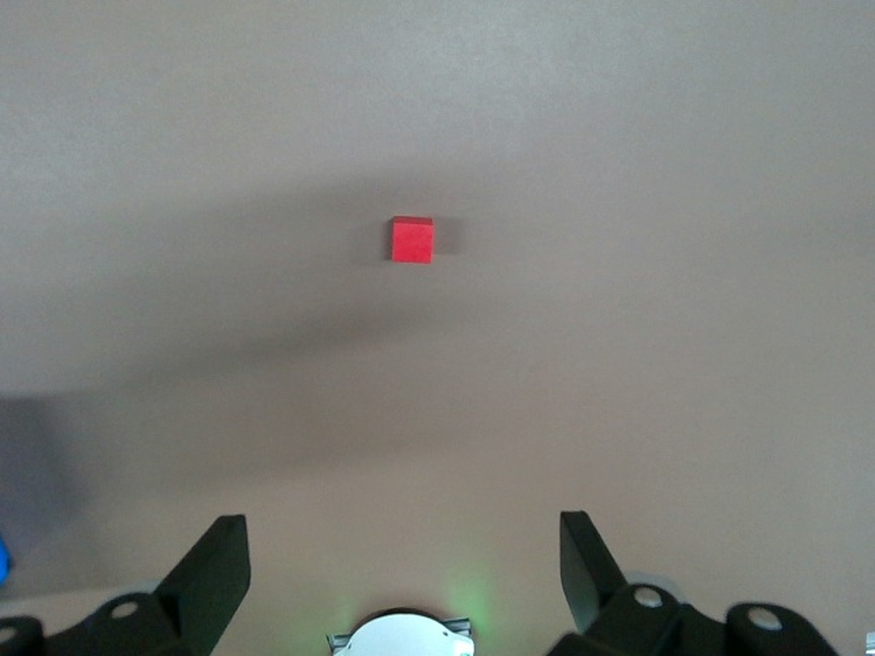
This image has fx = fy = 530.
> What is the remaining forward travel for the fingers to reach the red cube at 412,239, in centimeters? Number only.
31.4
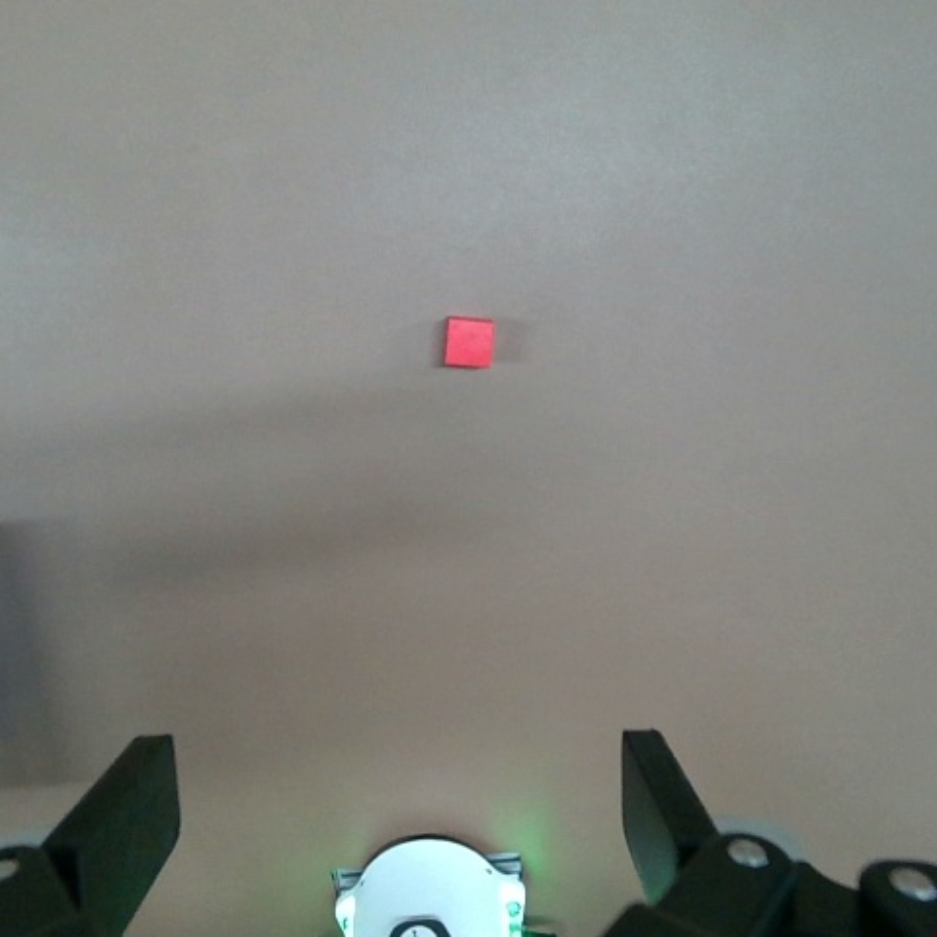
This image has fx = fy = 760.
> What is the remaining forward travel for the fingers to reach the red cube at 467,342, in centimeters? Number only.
42.7
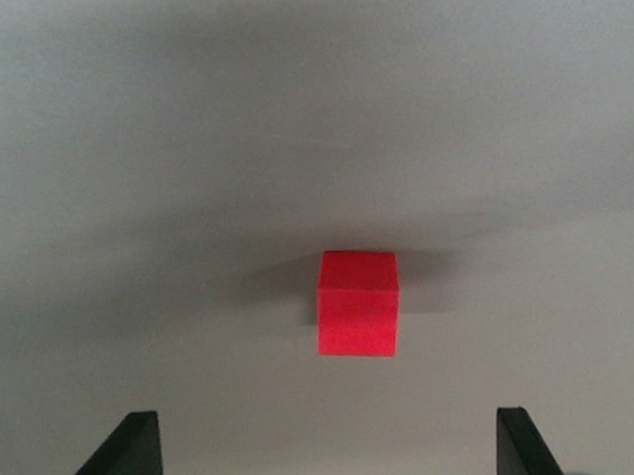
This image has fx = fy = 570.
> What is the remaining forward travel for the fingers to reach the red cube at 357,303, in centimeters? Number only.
8.2
